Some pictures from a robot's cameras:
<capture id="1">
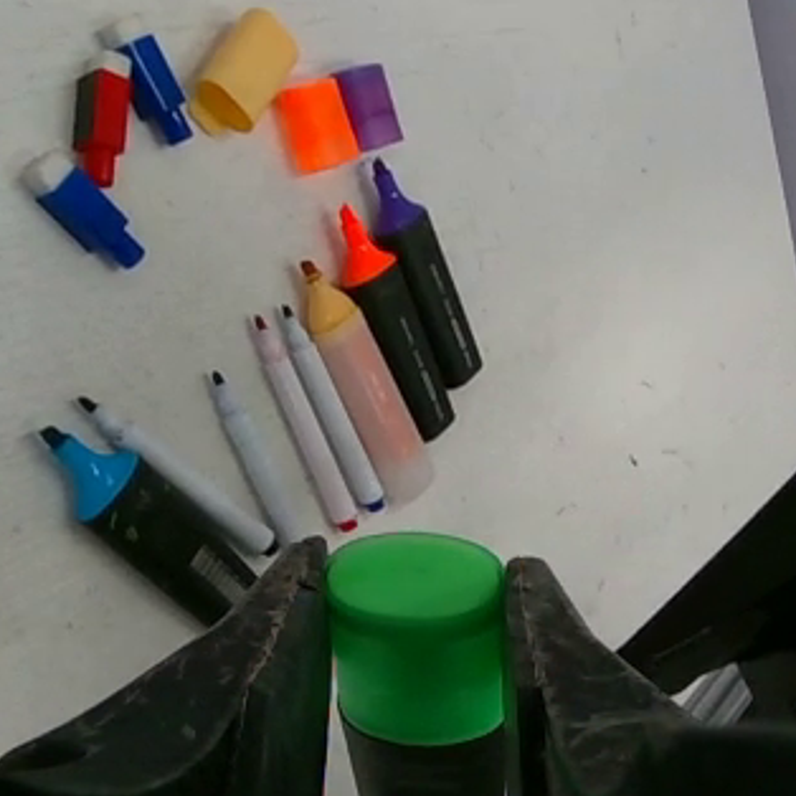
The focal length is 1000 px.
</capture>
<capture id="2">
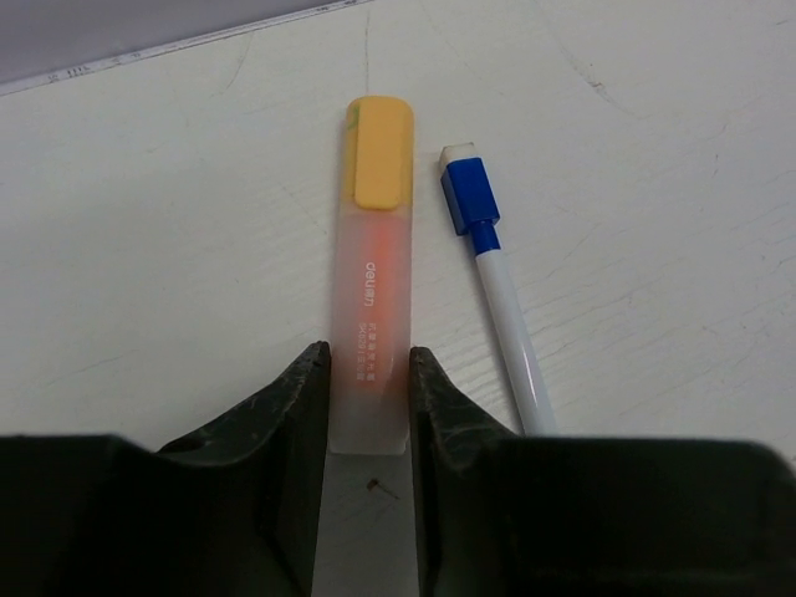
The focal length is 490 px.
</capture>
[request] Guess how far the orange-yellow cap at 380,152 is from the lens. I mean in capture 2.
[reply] 6.2 inches
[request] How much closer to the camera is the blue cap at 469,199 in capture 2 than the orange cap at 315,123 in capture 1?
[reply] 8.0 inches
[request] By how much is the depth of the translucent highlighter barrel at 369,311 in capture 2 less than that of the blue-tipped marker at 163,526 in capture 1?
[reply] 6.3 inches
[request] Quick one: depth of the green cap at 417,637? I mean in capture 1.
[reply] 5.3 inches
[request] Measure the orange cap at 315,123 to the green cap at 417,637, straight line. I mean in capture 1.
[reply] 10.9 inches
